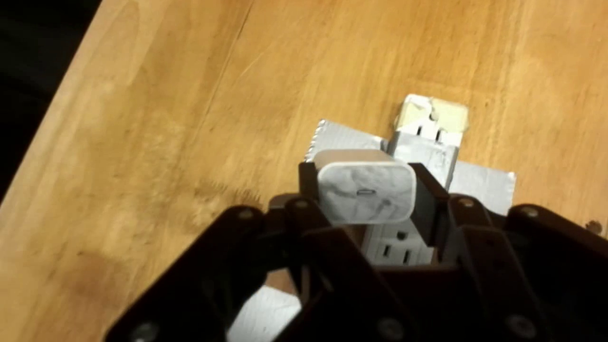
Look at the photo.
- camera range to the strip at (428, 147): 242 mm.
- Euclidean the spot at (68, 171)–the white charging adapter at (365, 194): 288 mm.
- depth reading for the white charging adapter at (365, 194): 150 mm.
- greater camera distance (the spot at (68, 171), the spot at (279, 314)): The spot at (68, 171).
